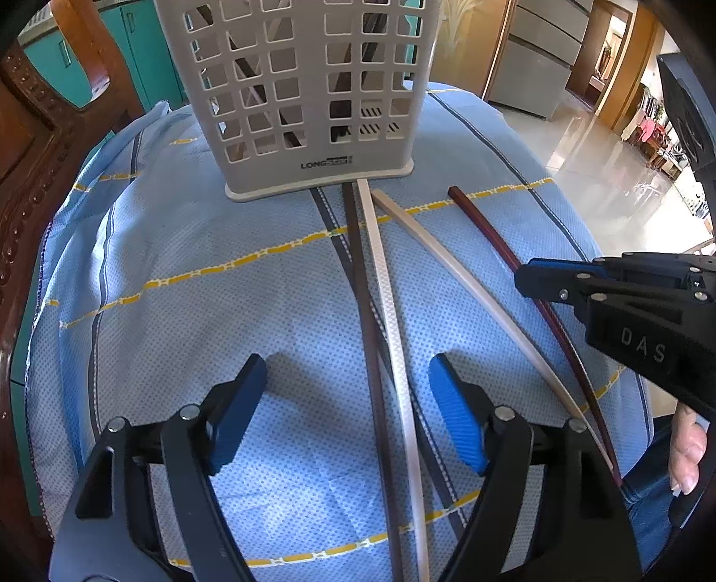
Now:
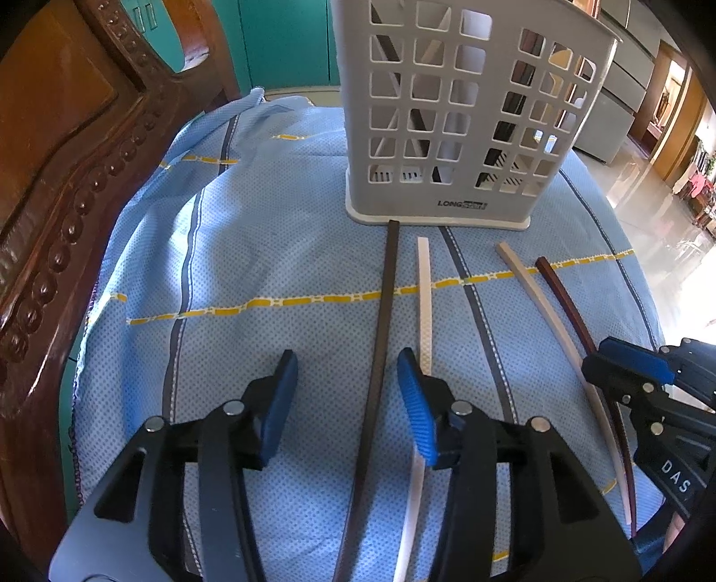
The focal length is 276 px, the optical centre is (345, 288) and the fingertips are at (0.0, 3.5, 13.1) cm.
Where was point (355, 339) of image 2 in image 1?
[231, 303]
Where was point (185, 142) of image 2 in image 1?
[98, 164]
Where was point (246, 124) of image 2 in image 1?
[151, 136]
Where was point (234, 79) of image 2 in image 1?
[137, 98]
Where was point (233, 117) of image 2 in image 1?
[138, 133]
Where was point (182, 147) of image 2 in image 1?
[97, 170]
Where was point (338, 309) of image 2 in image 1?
[212, 278]
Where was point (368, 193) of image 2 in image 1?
[234, 172]
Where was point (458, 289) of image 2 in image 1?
[326, 241]
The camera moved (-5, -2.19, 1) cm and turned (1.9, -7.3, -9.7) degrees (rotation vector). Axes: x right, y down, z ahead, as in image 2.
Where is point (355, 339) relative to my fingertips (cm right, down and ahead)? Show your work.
Same point in image 1: (231, 303)
Lens distortion: too large to triangulate
Depth ~ 13.1 cm
Right of the camera = (x - centre x) * depth / focal length = (355 - 345) * 13.1 / 276 = 0.5 cm
Down from the camera = (y - centre y) * depth / focal length = (339 - 288) * 13.1 / 276 = 2.4 cm
Offset = (right, down, depth) - fingertips = (0.5, 2.4, 13.1) - (0.0, 3.5, 13.1) = (0.5, -1.1, 0.0) cm
Is that point where the fingertips would close? yes
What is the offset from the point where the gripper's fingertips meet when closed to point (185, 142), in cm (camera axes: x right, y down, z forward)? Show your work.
Same point in image 1: (98, 164)
Lens distortion: too large to triangulate
Depth ~ 17.5 cm
Right of the camera ~ -13.3 cm
Down from the camera ~ -12.1 cm
Offset = (right, down, depth) - fingertips = (-13.3, -12.1, 17.5) - (0.0, 3.5, 13.1) = (-13.3, -15.6, 4.4) cm
Is that point where the fingertips would close? no
